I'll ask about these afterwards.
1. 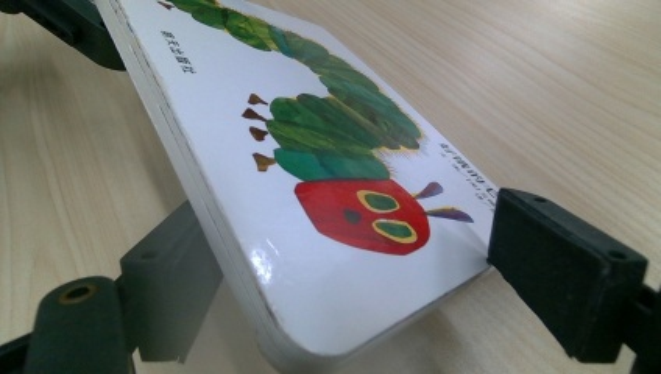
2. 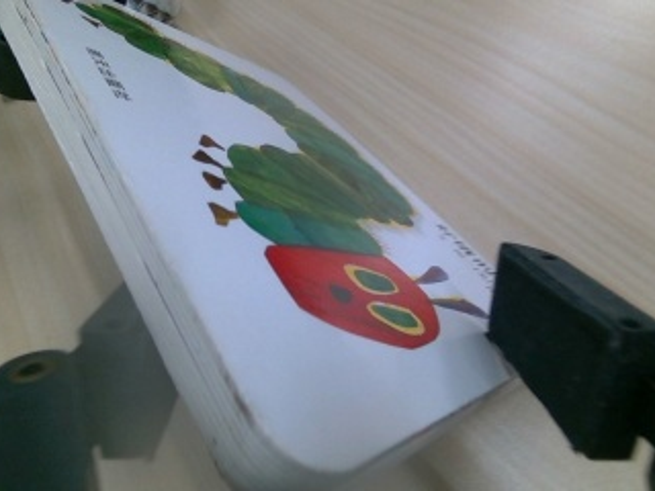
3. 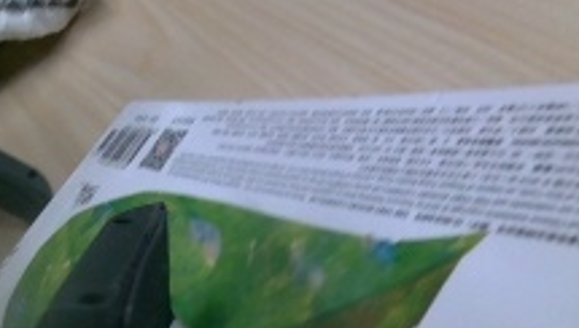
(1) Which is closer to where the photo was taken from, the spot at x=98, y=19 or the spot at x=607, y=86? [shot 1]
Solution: The spot at x=98, y=19.
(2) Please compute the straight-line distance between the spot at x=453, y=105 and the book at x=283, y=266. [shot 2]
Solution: 172 mm.
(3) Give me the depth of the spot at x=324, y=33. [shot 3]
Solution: 217 mm.
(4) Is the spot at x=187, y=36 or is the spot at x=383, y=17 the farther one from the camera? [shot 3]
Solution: The spot at x=187, y=36.
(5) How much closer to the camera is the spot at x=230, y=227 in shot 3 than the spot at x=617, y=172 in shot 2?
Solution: 38 mm.
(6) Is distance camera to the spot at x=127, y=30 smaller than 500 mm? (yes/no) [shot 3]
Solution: Yes.
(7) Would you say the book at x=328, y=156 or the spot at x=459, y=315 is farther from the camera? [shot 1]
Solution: The spot at x=459, y=315.
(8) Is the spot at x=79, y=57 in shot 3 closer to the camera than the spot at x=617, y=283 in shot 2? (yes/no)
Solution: No.
